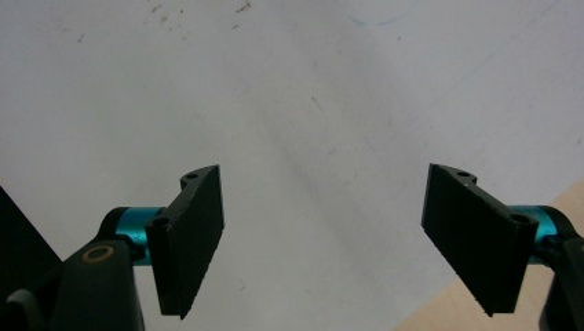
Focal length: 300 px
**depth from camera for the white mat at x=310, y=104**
Around 238 millimetres

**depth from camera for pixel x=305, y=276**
Around 237 millimetres

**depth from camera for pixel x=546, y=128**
Around 239 millimetres

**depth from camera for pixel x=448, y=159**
Around 238 millimetres

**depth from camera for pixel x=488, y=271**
Around 78 millimetres

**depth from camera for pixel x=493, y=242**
Around 76 millimetres

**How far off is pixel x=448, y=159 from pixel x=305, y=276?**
Around 147 millimetres

